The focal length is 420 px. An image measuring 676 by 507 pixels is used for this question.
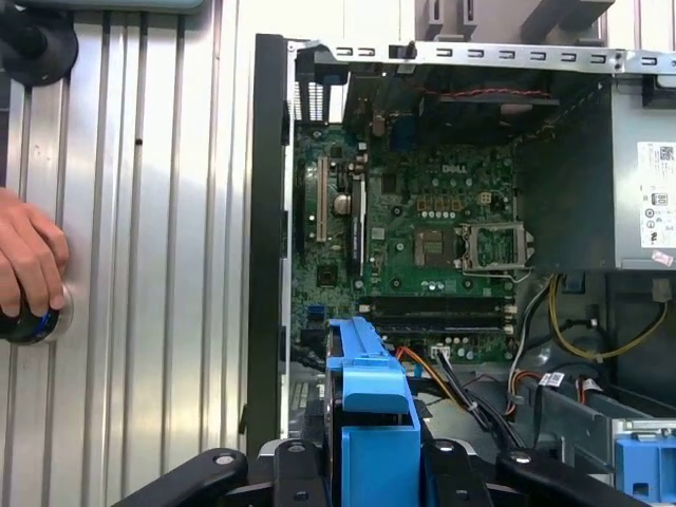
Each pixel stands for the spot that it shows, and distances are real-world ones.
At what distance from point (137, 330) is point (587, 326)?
47.9 cm

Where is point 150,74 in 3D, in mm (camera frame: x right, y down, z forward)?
(-204, -203, 455)

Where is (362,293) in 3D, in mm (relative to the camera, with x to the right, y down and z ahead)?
(27, 34, 430)

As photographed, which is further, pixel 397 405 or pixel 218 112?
pixel 218 112

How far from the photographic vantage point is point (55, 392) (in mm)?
428

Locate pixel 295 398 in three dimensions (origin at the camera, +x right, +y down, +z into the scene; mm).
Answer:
(-35, 120, 360)

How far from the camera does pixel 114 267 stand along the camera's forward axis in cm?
44.2

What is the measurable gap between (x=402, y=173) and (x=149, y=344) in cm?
32.1

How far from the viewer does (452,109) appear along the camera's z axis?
32.3 cm

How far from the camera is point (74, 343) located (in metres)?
0.432

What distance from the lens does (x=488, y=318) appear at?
0.427 m

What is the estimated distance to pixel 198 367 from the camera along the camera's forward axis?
0.437 m

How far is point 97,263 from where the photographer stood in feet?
1.446

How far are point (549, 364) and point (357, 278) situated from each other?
0.727ft

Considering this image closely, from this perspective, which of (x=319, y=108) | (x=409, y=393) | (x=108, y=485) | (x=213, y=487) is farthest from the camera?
(x=108, y=485)

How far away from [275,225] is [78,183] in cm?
29.8

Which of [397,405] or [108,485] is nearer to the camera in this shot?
[397,405]

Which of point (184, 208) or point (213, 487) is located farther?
point (184, 208)

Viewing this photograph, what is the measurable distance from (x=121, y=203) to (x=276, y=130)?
0.834 feet

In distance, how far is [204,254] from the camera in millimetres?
445

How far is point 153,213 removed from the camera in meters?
0.446

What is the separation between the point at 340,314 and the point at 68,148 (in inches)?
13.48

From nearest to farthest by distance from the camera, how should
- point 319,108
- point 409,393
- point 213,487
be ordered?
point 213,487 → point 409,393 → point 319,108
